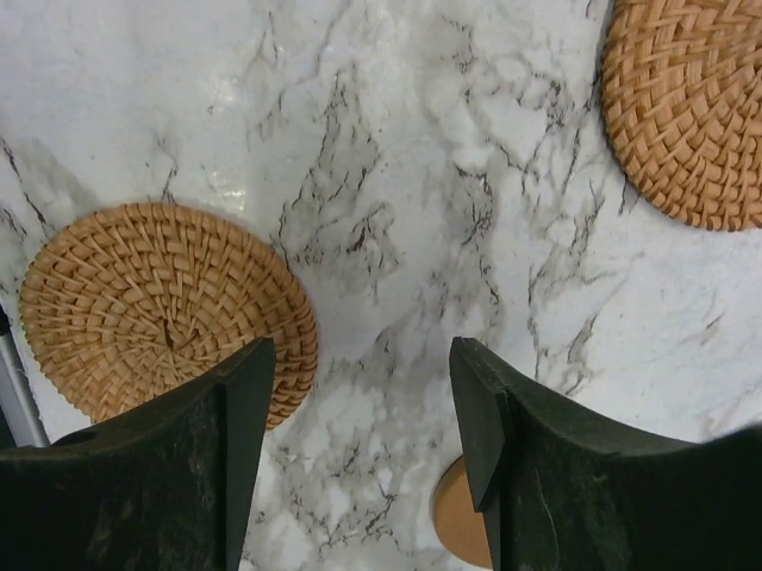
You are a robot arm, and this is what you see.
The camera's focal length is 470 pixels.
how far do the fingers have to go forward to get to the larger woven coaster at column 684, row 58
Around 5 centimetres.

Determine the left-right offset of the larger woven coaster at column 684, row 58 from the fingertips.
9 centimetres to the right.

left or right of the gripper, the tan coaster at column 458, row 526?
Right.

